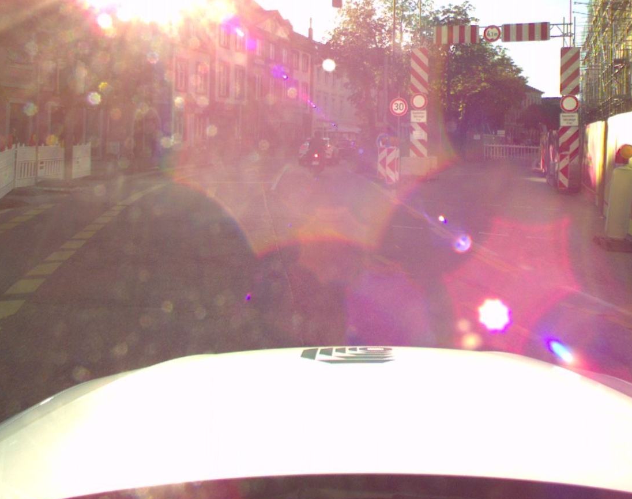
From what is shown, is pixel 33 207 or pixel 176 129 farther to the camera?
pixel 176 129

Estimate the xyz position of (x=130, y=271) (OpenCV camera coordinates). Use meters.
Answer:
(-1.96, 0.19, 6.17)

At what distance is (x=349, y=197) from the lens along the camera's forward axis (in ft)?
43.1

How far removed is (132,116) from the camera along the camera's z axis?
33272 mm

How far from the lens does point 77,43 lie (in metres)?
13.8

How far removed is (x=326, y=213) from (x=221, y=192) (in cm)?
436

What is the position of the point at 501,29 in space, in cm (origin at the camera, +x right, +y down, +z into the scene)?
(636, -738, 1787)

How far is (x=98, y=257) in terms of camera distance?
6.78 meters

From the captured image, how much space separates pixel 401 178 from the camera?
17986mm

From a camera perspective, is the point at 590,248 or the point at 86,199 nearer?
the point at 590,248

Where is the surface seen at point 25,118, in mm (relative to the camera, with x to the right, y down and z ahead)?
(-13797, -6160, 26426)

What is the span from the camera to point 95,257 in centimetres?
686

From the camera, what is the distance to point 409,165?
1891cm

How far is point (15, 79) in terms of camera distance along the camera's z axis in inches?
1000

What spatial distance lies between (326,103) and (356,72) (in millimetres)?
26844

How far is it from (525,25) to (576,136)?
406 centimetres

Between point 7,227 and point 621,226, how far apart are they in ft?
30.7

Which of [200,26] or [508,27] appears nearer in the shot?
[508,27]

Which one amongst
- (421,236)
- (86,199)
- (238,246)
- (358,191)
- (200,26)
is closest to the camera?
(238,246)

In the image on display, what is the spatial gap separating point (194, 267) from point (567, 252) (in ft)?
15.5

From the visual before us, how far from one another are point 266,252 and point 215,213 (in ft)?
11.4

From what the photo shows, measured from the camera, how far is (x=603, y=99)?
115ft

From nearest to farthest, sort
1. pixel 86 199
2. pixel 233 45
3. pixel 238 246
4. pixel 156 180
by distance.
1. pixel 238 246
2. pixel 86 199
3. pixel 156 180
4. pixel 233 45
